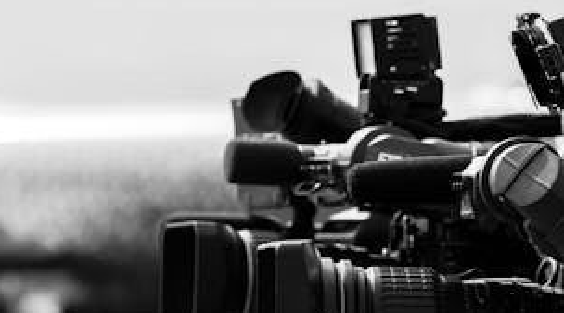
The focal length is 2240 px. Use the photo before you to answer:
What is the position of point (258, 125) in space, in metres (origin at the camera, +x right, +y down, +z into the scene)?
(-0.04, -0.06, 4.05)

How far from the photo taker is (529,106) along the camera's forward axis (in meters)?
4.03

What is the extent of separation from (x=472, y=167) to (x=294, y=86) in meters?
1.38

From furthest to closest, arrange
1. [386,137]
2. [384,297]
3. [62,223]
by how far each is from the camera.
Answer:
[62,223] > [386,137] > [384,297]

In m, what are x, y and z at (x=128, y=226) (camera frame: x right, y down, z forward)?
(-2.37, 1.09, 34.72)

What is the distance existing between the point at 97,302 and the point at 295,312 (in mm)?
35643

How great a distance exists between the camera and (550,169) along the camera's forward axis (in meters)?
2.53

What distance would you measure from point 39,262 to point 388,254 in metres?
32.9

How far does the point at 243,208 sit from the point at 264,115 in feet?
0.79

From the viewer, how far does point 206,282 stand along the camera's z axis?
10.2ft

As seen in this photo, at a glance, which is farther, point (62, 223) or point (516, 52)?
point (62, 223)

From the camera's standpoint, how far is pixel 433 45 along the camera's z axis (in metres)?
3.79

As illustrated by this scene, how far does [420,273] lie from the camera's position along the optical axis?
9.27ft

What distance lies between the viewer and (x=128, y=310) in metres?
37.4

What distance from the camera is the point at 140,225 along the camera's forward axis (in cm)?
3472

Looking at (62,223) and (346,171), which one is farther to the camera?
(62,223)

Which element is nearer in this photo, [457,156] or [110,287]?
[457,156]

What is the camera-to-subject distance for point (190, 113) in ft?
125

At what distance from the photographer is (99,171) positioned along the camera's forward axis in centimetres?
3619

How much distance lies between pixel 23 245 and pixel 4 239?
0.33m

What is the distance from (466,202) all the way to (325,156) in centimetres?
100

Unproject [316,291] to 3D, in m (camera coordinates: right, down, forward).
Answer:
(0.04, 0.17, 2.75)

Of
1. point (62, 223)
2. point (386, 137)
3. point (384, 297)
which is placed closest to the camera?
point (384, 297)
